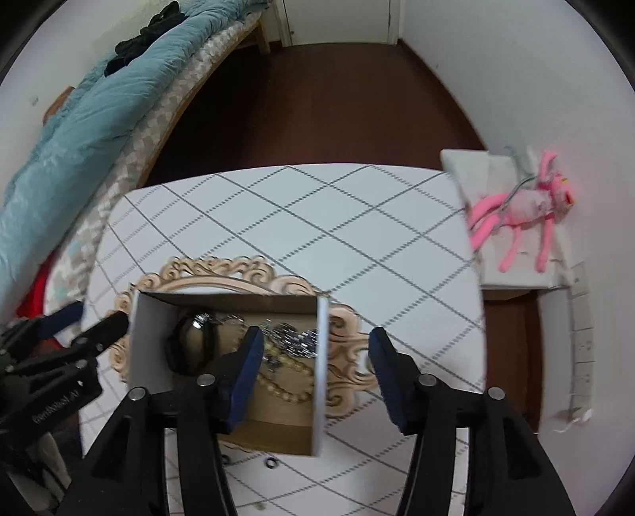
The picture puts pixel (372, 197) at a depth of 0.276 metres.
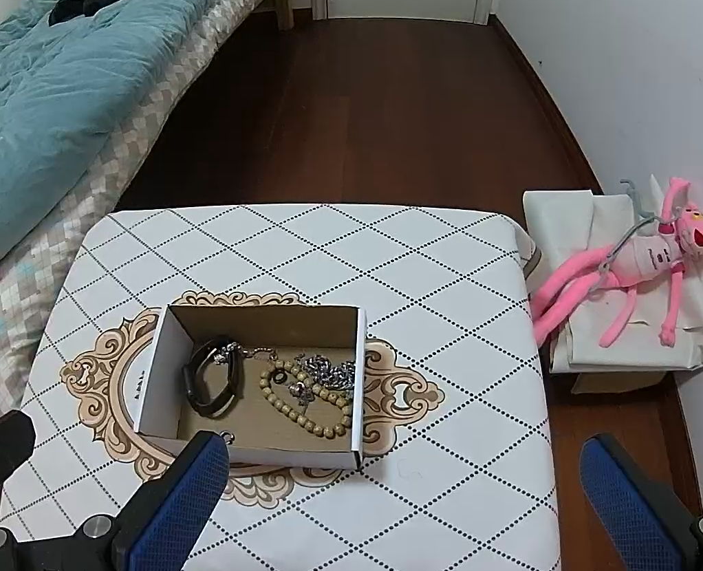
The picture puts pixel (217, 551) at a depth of 0.298 metres.
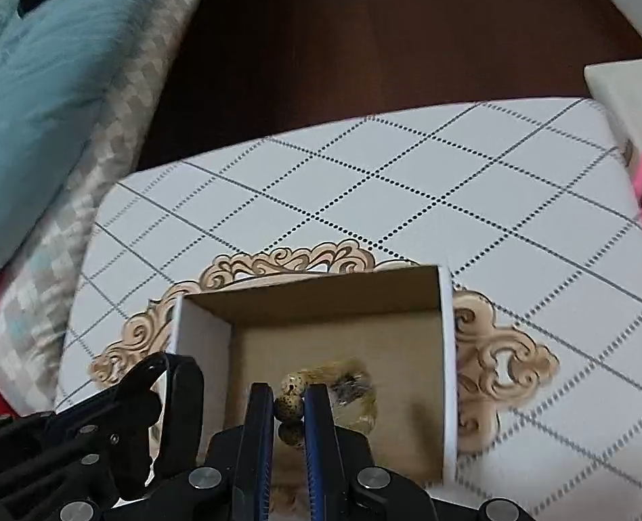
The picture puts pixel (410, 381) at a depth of 0.270 metres.
